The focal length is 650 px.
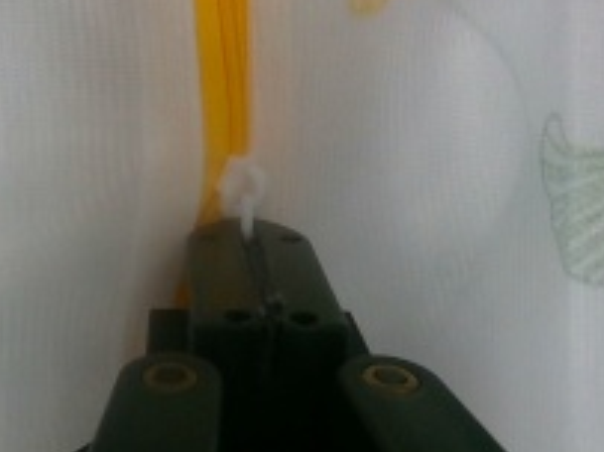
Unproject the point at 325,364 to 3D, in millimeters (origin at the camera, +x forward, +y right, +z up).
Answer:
(80, 3, -17)

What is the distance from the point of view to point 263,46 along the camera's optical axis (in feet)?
0.357

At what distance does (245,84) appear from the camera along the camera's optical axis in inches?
4.32

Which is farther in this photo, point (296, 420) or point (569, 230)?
point (569, 230)

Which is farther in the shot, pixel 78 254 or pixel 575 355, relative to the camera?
pixel 575 355

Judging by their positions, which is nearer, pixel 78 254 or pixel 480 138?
pixel 78 254

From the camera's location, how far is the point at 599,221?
0.492ft

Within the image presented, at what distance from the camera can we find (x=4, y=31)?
0.106m

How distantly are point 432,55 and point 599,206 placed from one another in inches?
1.90

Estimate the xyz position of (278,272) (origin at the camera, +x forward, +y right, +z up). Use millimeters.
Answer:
(91, -4, -6)

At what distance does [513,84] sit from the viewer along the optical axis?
0.477 ft

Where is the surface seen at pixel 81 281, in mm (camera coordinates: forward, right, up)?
(103, -36, -9)

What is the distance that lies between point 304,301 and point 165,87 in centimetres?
4.2

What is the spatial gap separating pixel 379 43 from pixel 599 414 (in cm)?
9.1

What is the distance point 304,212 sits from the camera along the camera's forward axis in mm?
122

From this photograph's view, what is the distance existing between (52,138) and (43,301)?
0.093 ft

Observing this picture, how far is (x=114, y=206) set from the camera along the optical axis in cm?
10.2

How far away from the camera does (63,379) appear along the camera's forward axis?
10.5cm

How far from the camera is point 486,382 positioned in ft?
0.478

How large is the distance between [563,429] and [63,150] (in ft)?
0.389

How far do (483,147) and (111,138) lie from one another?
0.080m
